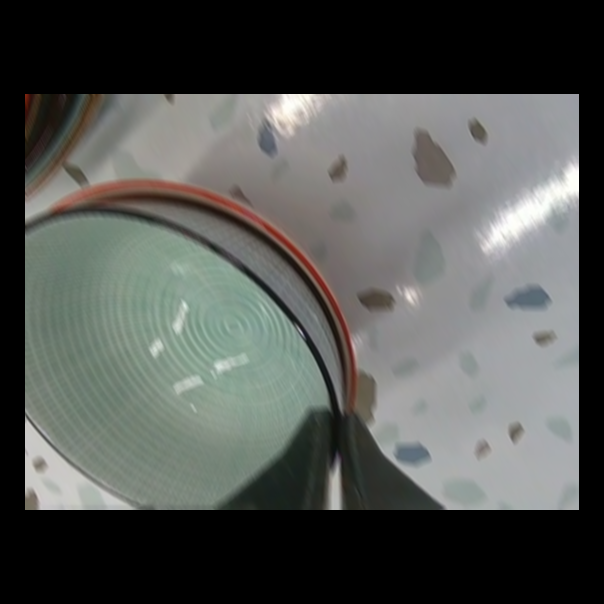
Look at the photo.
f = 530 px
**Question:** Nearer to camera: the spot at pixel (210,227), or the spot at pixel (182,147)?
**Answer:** The spot at pixel (210,227).

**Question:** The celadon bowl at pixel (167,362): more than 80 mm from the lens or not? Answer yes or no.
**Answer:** Yes.

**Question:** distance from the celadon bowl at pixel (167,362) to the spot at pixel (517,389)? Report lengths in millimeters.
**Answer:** 139 mm.

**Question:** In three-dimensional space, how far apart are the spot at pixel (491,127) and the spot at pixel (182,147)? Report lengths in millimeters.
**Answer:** 111 mm.

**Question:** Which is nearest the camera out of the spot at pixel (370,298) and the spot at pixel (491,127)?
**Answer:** The spot at pixel (491,127).

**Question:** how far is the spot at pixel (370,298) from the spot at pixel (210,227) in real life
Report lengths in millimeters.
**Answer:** 94 mm.

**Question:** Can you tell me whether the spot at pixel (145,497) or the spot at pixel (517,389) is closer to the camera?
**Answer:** The spot at pixel (145,497).

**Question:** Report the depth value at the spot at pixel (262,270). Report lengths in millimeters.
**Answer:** 129 mm.

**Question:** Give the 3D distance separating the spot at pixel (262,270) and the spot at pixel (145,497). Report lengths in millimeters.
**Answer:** 101 mm.

